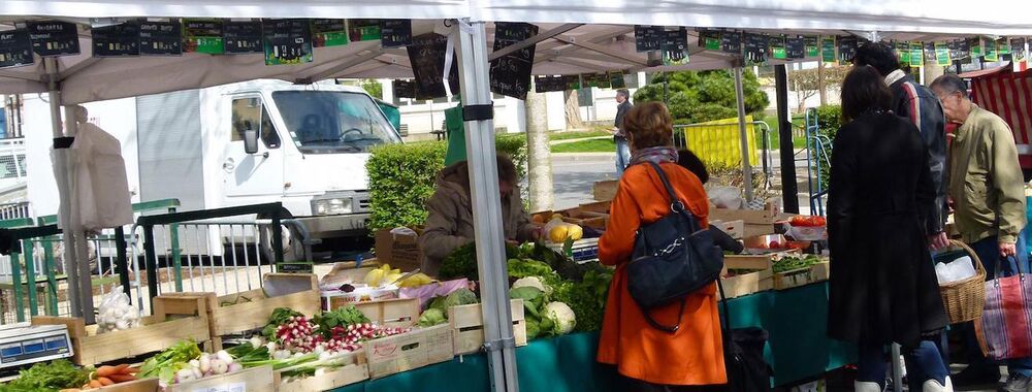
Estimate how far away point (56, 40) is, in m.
3.691
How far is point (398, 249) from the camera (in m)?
7.150
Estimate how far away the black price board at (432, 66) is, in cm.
526.6
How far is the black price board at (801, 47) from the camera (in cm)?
682.0
